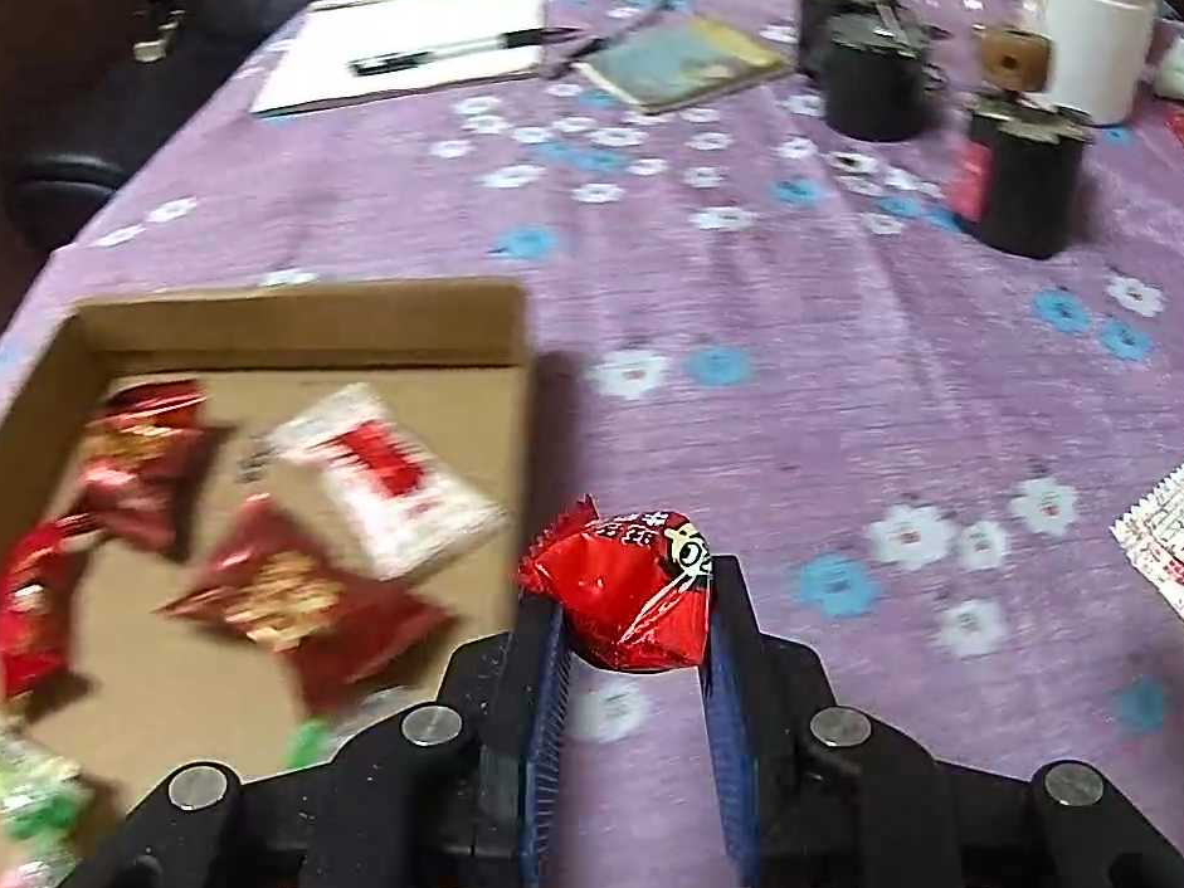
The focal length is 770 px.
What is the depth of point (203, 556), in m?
0.222
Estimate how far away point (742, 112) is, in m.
0.408
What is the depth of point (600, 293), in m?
0.301
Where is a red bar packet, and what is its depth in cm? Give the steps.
Pixel: (628, 582)
Edges: (522, 570), (708, 601)
Size in the image = sqrt((708 - 522)^2 + (601 - 570)^2) = 189 px
True size ≈ 2.8 cm
Depth = focal length * true size / size in the image = 770 * 2.8 / 189 = 11.4 cm
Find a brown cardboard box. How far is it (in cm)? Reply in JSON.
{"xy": [167, 696], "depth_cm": 18.7}
